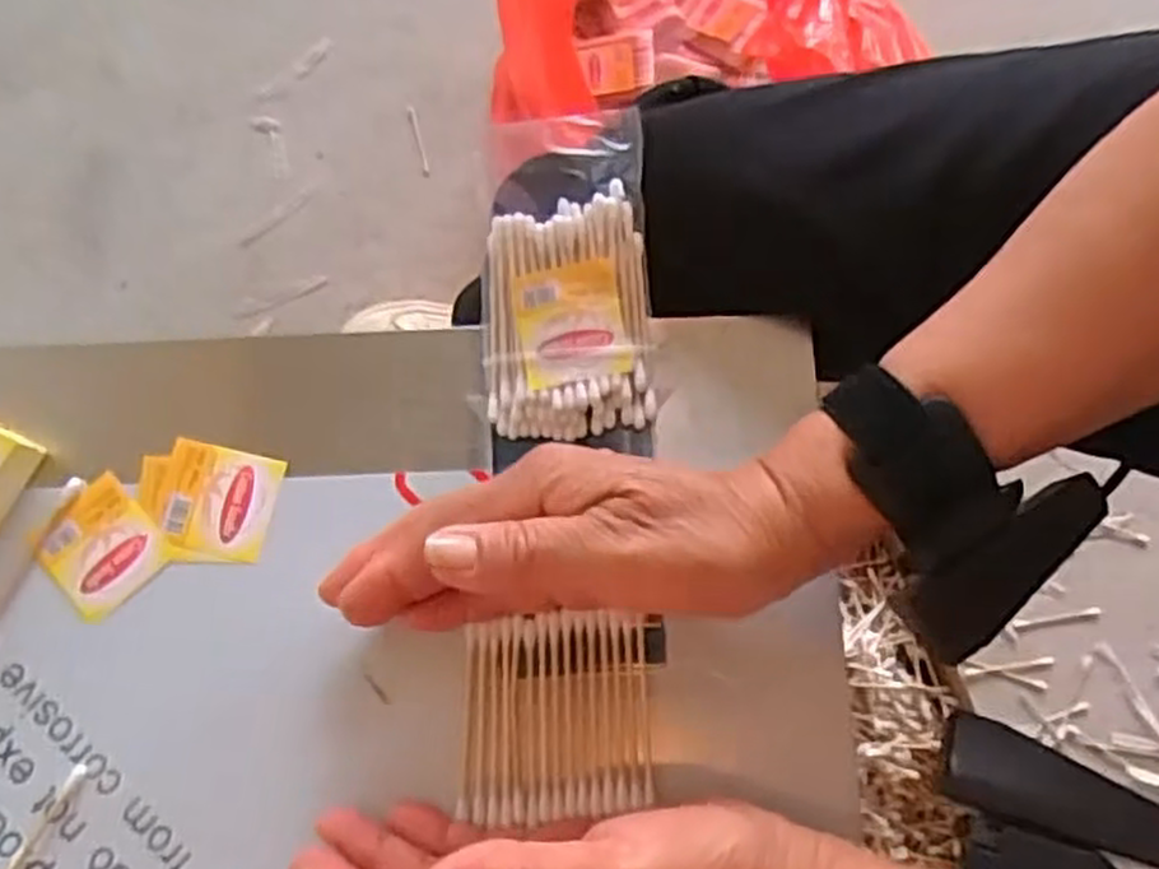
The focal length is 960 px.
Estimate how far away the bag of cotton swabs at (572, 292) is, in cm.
36.4
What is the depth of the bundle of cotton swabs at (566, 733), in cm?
33.9
